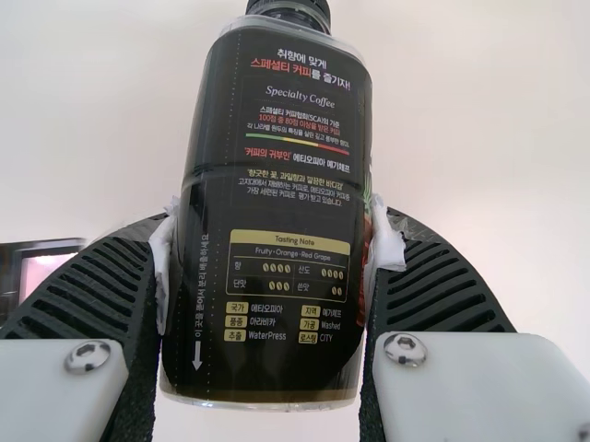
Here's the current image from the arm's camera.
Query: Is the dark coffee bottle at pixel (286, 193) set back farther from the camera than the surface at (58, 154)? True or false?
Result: False.
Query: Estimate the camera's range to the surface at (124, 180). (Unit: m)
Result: 0.231 m, roughly.
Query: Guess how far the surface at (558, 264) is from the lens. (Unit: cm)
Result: Maybe 21.2 cm.
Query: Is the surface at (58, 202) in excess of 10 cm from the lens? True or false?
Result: True.
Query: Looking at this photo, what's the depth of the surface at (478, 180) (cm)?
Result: I'd estimate 22.1 cm.
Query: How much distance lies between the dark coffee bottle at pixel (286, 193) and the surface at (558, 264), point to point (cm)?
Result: That's roughly 20.1 cm.
